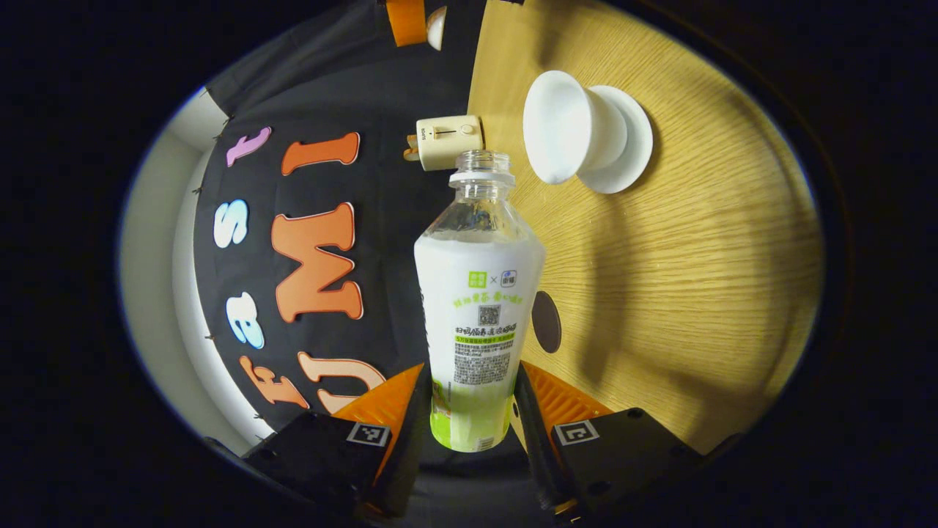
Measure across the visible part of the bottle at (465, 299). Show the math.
Physical size ≈ 4.8 cm
Endpoints: (420, 290), (531, 314)
Apparent size = √((531 − 420)² + (314 − 290)²) = 114 px
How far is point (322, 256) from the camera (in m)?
0.593
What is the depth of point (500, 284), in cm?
8.3
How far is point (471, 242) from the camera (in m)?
0.081
